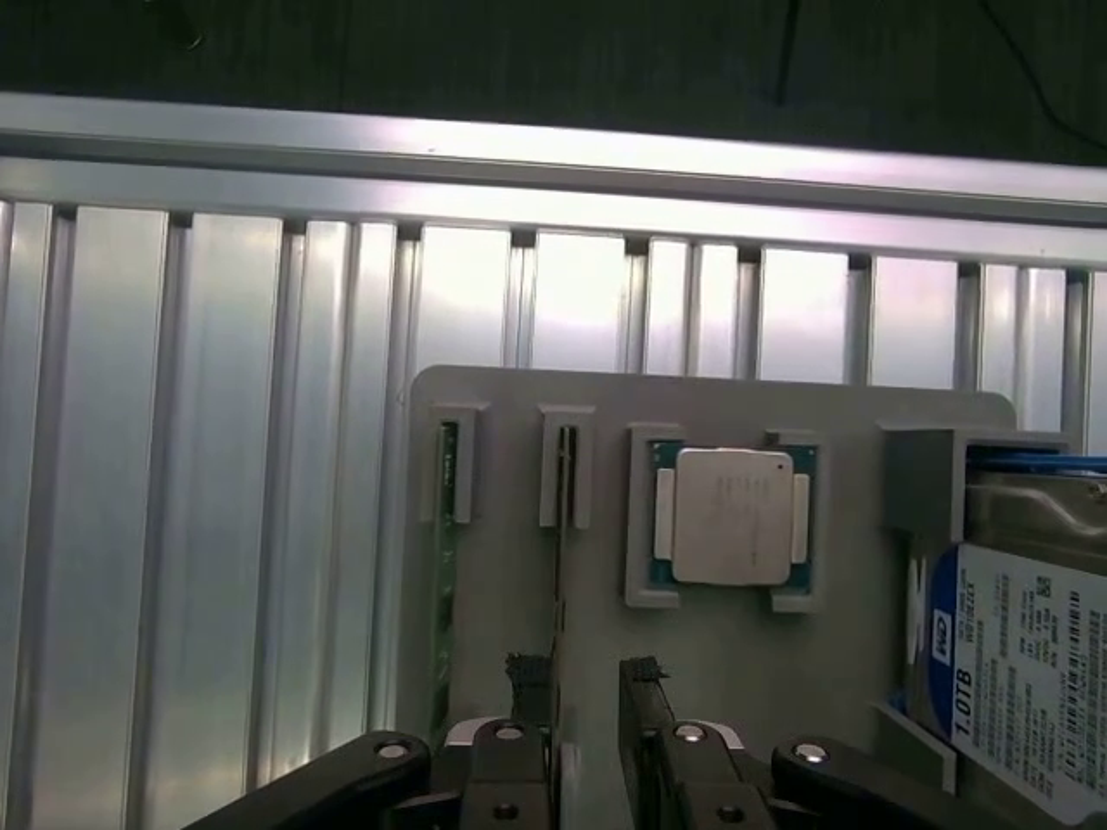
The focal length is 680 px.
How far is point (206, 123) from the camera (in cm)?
23.4
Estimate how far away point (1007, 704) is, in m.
0.17
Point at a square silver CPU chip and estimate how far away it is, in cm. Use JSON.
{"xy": [732, 523], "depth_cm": 21.5}
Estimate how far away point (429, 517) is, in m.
0.20
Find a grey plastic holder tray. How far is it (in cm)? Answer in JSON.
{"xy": [755, 670], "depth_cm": 22.7}
